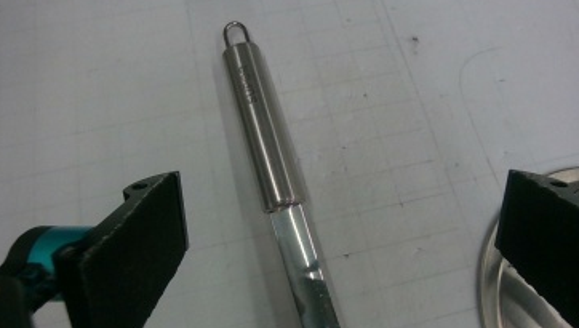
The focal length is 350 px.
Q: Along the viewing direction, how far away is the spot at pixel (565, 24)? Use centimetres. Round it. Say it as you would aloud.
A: twenty-two centimetres
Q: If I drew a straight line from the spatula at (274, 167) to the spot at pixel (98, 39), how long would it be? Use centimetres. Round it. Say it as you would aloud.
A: fourteen centimetres
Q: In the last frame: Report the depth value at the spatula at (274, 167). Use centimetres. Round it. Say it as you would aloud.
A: seventeen centimetres
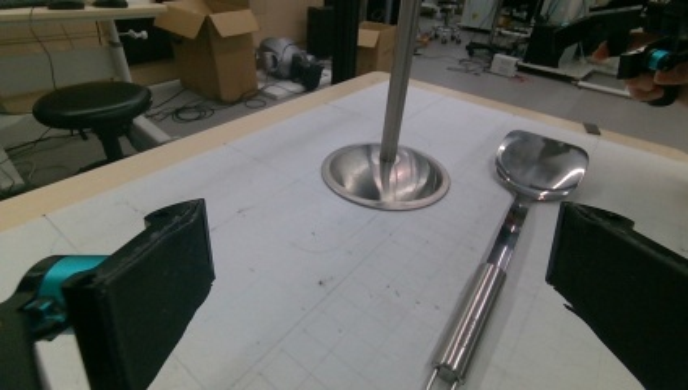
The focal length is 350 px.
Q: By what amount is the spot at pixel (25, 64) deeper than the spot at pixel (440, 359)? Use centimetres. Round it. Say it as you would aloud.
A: one hundred thirty-six centimetres
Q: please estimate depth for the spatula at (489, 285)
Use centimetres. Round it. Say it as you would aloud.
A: twenty-seven centimetres
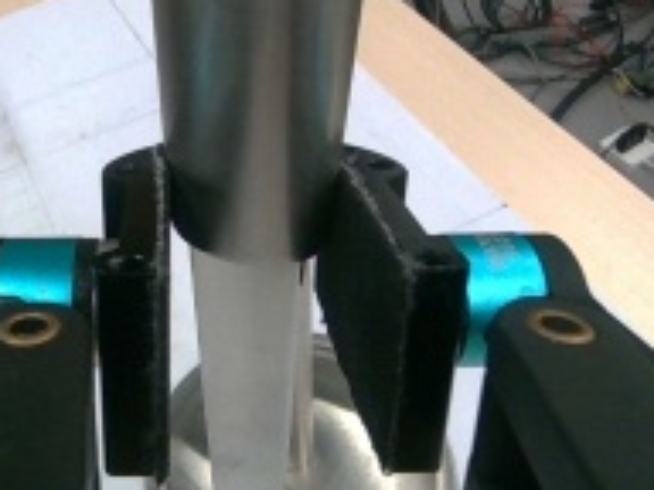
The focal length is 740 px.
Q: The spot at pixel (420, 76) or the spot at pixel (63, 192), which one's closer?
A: the spot at pixel (63, 192)
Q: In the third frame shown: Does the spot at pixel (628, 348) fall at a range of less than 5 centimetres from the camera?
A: no
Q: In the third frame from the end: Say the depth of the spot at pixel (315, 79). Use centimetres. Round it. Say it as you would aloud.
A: twenty-one centimetres
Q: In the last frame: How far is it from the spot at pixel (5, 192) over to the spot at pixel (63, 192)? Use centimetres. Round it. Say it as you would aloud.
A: four centimetres
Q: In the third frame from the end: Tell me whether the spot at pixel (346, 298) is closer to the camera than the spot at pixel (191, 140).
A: yes
